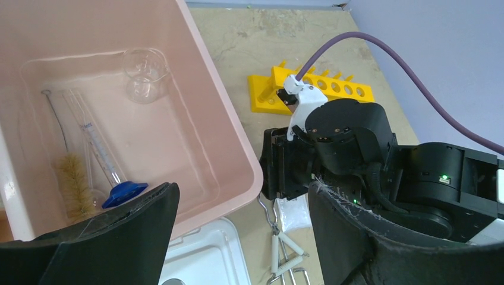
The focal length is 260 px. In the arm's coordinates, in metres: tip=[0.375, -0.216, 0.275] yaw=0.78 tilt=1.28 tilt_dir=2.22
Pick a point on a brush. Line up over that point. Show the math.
Brush: at (74, 184)
Where the gripper would land: (199, 216)
Error right in the image ≈ -0.129 m
Error up in the image ≈ 0.043 m
Image right, in the arm's axes = (cos(yaw), sin(yaw)) = (cos(0.78), sin(0.78)) = (0.711, 0.703)
Image up, in the arm's axes = (-sin(yaw), cos(yaw)) = (-0.703, 0.711)
Move = error right × image right + error up × image up = -0.129 × (0.711, 0.703) + 0.043 × (-0.703, 0.711) = (-0.122, -0.060) m
New position = tip + move = (0.375, -0.216) + (-0.122, -0.060) = (0.253, -0.276) m
Distance to move = √((-0.122)² + (-0.060)²) = 0.136 m
Lined up already (within 0.02 m)? 0.136 ≥ 0.02, so no
